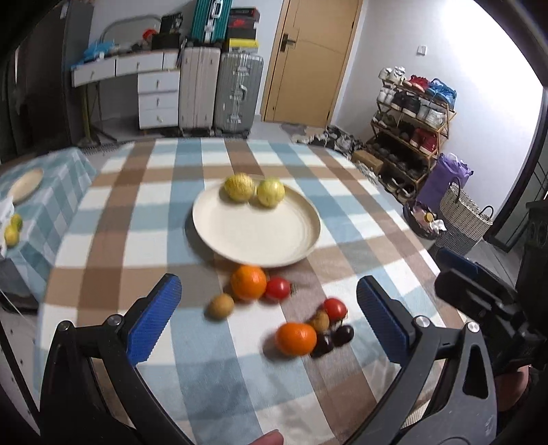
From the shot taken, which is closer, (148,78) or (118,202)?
(118,202)

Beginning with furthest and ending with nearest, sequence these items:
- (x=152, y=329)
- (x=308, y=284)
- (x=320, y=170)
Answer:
(x=320, y=170) > (x=308, y=284) > (x=152, y=329)

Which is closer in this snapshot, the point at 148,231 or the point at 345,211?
the point at 148,231

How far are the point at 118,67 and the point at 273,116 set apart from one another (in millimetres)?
1753

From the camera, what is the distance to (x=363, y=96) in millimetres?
1943

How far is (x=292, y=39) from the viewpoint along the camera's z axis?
164.0 cm

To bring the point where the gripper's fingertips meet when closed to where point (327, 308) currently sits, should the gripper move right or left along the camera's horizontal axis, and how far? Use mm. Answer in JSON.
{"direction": "right", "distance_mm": 70}

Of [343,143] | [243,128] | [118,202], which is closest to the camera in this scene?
[118,202]

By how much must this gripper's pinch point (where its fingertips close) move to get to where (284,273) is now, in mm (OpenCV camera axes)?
(22, 45, 146)

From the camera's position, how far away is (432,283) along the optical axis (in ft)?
0.986

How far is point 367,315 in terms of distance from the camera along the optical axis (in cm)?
9.0

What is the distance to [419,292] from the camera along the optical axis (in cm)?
28.2

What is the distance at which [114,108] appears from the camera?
1.496 m

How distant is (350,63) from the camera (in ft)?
6.399

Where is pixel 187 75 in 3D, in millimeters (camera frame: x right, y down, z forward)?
(-616, -1063, 1267)

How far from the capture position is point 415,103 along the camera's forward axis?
1122mm

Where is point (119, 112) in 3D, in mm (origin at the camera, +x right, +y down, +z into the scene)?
(-1515, -1037, 1547)

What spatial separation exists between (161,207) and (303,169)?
0.345 meters

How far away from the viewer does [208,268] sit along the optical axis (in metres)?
0.261

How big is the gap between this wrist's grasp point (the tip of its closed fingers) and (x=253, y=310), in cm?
12.7

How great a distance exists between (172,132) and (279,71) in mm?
1298

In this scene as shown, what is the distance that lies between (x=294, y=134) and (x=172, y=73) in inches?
53.30

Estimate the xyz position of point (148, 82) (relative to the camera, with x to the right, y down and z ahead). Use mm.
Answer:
(-924, -1017, 1184)

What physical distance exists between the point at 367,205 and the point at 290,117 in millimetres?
2198

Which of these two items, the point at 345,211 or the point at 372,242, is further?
the point at 345,211

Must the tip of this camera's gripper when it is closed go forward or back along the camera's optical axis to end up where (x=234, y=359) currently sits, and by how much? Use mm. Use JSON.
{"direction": "forward", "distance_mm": 49}

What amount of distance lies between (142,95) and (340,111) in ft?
7.365
